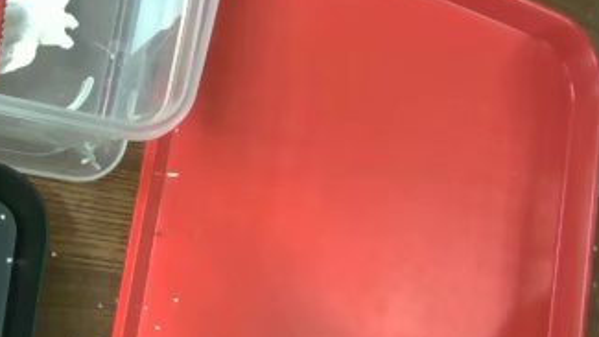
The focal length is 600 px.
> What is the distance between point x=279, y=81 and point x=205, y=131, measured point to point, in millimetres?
51 mm.
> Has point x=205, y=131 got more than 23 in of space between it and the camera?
Nope.
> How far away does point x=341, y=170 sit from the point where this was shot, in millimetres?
339 mm.
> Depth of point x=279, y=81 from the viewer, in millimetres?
327 mm.
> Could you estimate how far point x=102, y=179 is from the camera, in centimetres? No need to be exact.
28 cm.
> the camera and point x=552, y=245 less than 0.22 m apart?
Nope.
